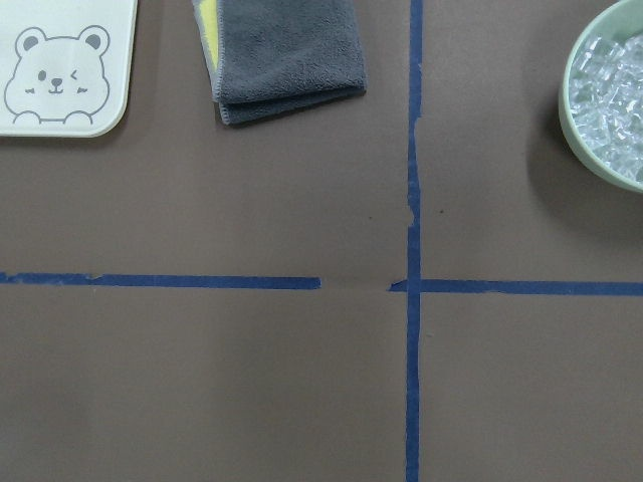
sensor-to-point at column 73, row 331 distance: 0.389 meters.
distance camera to the point at column 416, row 300: 0.354 meters.
line length the point at column 599, row 298 to the point at column 183, row 364: 0.321 meters.
distance from camera to the point at column 599, row 298: 0.337 meters.
lens-to-point at column 190, row 30 distance: 0.401 meters.
the point at column 56, row 57 z-depth: 0.414 meters.
the point at column 56, row 57 ↔ the point at column 190, row 30 distance: 0.126 meters.
